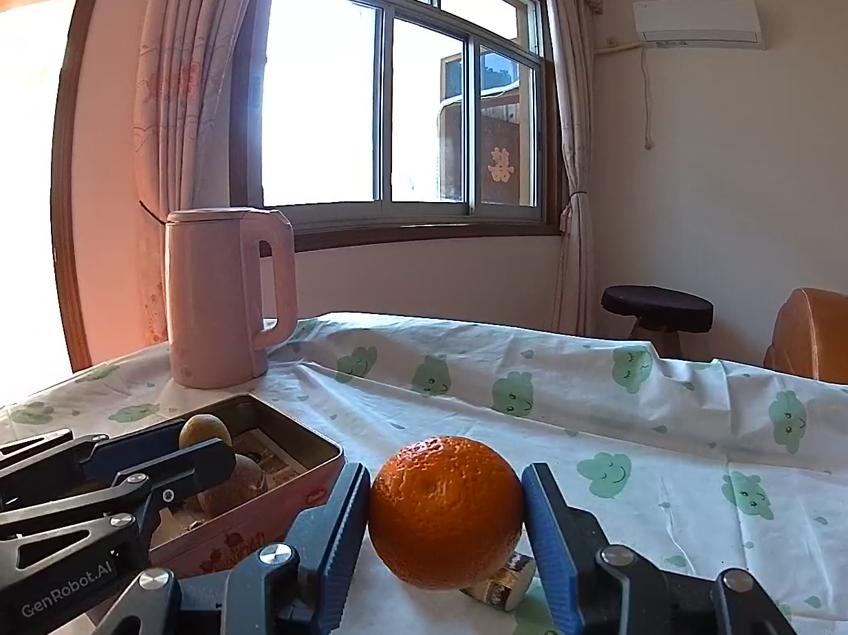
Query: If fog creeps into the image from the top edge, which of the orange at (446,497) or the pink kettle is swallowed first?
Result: The pink kettle
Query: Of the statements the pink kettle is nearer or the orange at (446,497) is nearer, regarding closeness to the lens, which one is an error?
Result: The pink kettle is nearer
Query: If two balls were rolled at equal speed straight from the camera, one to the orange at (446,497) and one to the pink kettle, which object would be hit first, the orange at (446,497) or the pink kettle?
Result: The orange
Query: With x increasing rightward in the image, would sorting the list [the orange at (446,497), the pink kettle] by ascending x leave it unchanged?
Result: No
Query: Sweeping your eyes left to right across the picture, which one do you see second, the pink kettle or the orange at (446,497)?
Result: The orange
